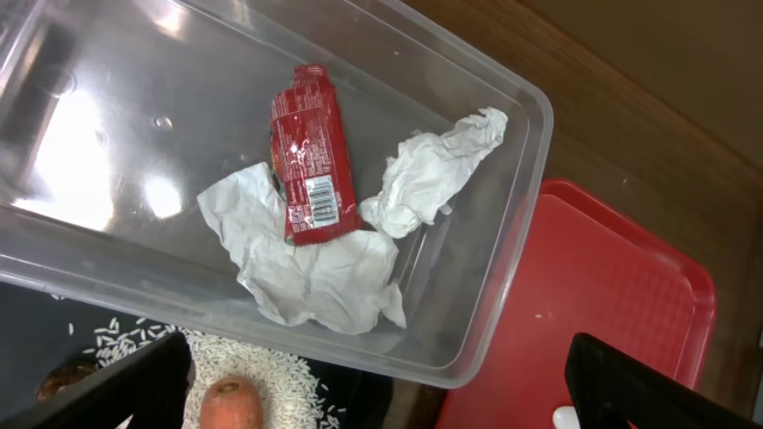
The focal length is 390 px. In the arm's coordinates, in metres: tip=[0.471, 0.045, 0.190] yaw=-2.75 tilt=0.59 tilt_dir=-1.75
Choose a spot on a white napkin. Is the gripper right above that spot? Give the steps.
White napkin: at (318, 281)
Going straight down, the gripper lands at: (293, 276)
Error right in the picture ≈ 0.018 m
Error up in the picture ≈ -0.005 m
Picture right, in the arm's axes = (cos(yaw), sin(yaw)) = (cos(-2.75), sin(-2.75)) = (-0.924, -0.382)
Picture up, in the arm's axes = (-sin(yaw), cos(yaw)) = (0.382, -0.924)
Move = error right · picture right + error up · picture up = 0.018 · (-0.924, -0.382) + (-0.005) · (0.382, -0.924) = (-0.019, -0.002) m
Target = tip + move = (0.471, 0.045) + (-0.019, -0.002) = (0.452, 0.043) m
Distance to move = √((-0.019)² + (-0.002)²) = 0.019 m
Lined up (within 0.02 m)? 0.019 < 0.02, so yes
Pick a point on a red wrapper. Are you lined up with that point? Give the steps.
Red wrapper: at (308, 148)
Going straight down, the gripper lands at: (293, 276)
Error right in the picture ≈ 0.008 m
Error up in the picture ≈ 0.082 m
Picture right, in the arm's axes = (cos(yaw), sin(yaw)) = (cos(-2.75), sin(-2.75)) = (-0.924, -0.382)
Picture up, in the arm's axes = (-sin(yaw), cos(yaw)) = (0.382, -0.924)
Move = error right · picture right + error up · picture up = 0.008 · (-0.924, -0.382) + 0.082 · (0.382, -0.924) = (0.024, -0.079) m
Target = tip + move = (0.471, 0.045) + (0.024, -0.079) = (0.495, -0.034) m
Distance to move = √(0.024² + (-0.079)²) = 0.083 m
Lined up (within 0.02 m)? 0.083 ≥ 0.02, so no
